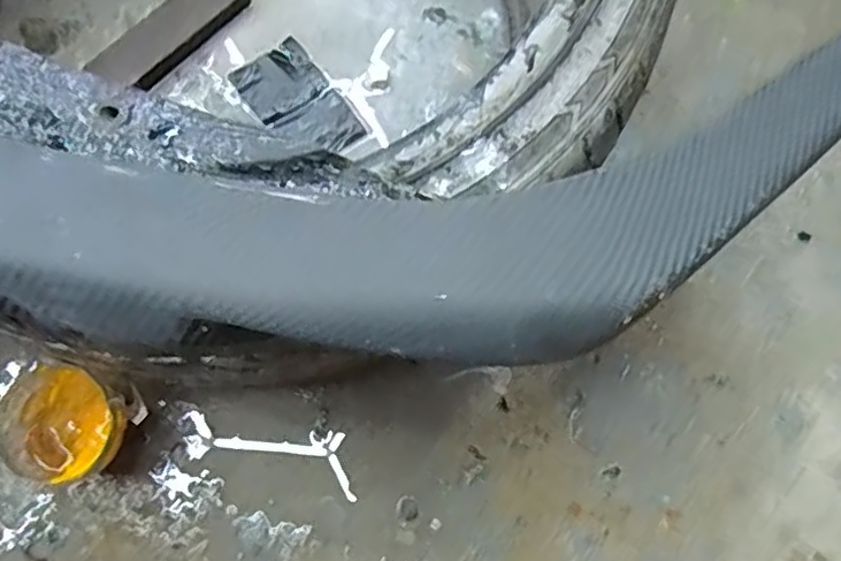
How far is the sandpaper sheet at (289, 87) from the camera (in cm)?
62.3
